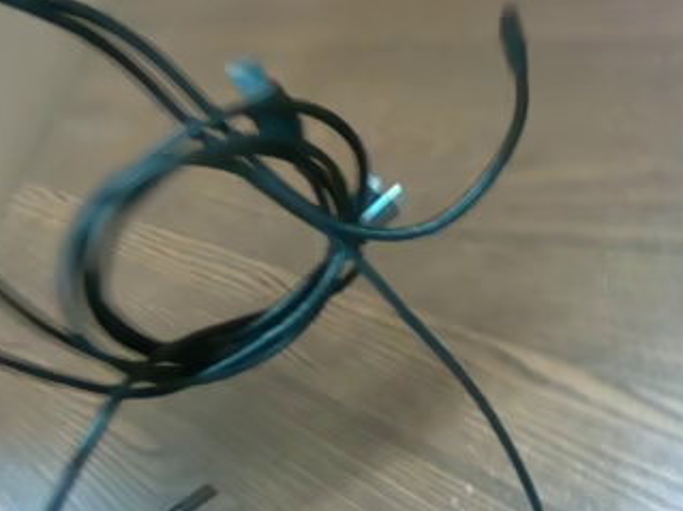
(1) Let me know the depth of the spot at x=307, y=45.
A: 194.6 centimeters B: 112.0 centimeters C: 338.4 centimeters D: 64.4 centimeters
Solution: D
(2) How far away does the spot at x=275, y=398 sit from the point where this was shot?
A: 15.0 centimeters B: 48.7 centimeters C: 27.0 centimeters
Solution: B
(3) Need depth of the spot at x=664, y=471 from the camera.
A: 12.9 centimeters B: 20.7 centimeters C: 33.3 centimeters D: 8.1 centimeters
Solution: C
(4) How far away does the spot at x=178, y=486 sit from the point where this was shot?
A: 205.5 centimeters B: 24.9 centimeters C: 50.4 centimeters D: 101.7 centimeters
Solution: C
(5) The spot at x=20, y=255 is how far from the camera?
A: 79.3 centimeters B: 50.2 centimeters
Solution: A
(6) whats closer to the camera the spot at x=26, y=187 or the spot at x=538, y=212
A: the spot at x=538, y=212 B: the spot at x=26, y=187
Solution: A
